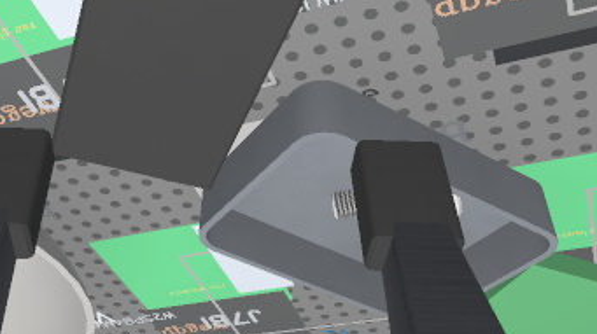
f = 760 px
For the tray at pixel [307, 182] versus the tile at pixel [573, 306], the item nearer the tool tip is the tray.
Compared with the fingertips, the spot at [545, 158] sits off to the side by 112 millimeters right.
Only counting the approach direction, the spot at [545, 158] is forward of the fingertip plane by 103 millimeters.
